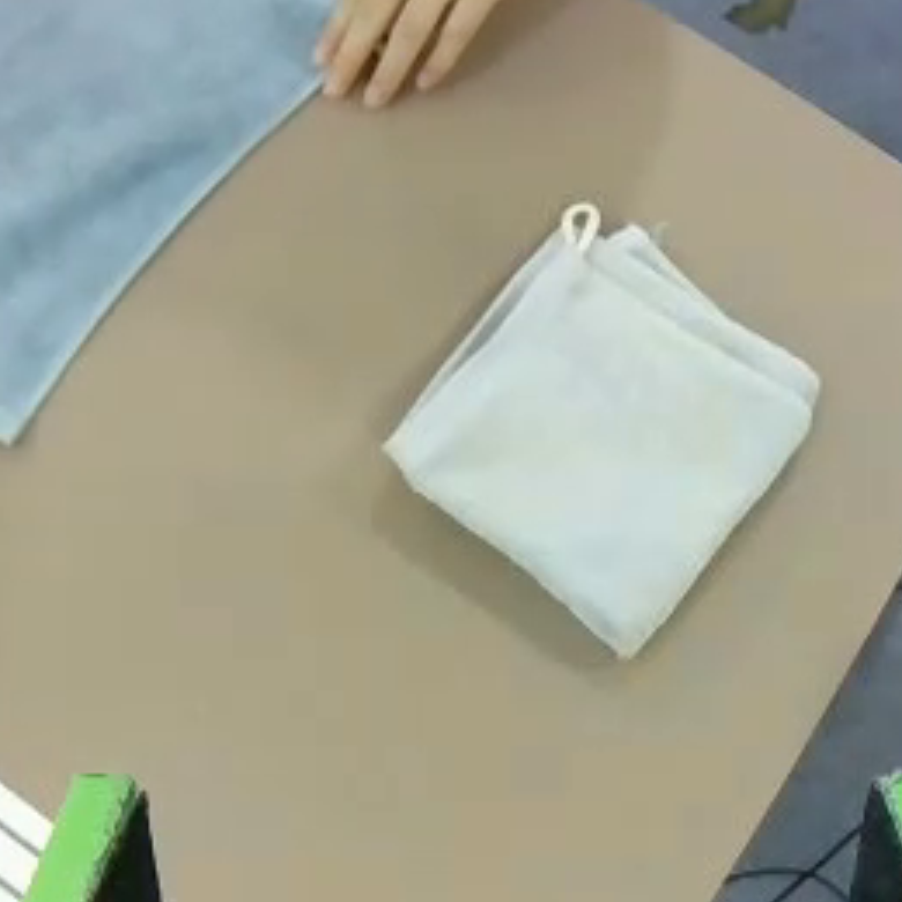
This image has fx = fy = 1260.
If this photo were printed and then turned round through a half circle, which side would the cream towel at (608, 424) be on, right or left? -> left
Right or left: which direction should I push the cream towel at (608, 424) to close its gap with the photo's centre line? -> left
